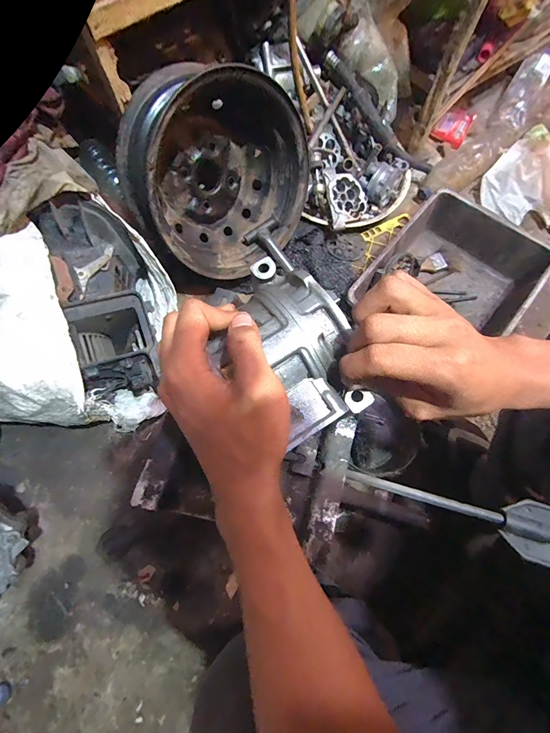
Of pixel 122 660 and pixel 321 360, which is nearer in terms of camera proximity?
pixel 321 360

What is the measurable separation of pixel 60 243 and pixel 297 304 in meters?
0.525

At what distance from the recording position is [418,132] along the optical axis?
845 mm

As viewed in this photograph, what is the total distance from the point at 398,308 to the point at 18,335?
1.745 feet

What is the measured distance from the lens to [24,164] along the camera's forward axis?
1.760ft

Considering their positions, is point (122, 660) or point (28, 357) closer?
point (28, 357)

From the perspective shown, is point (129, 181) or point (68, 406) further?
point (129, 181)

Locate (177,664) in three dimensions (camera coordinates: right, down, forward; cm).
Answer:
(-17.4, 53.3, 58.1)

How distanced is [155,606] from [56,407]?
41.1 cm

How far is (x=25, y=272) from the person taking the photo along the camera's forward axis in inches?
19.39

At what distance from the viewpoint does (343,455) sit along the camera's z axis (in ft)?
0.986

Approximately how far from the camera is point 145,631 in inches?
23.54

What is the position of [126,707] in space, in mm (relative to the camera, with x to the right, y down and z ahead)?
(-253, 581, 554)

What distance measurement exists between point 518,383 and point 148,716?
771mm

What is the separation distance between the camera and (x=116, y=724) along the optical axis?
0.545 meters

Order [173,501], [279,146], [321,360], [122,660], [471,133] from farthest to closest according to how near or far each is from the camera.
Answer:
[471,133], [279,146], [122,660], [173,501], [321,360]

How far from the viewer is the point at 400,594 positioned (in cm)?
60.2

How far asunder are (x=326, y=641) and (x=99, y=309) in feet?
1.779

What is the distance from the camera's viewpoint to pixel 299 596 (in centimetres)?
19.0

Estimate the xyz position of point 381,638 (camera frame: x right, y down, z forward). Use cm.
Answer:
(16.0, 40.9, 49.0)

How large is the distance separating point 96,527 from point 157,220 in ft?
1.978

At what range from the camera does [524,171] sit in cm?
82.7

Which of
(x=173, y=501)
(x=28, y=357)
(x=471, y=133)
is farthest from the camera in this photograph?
(x=471, y=133)
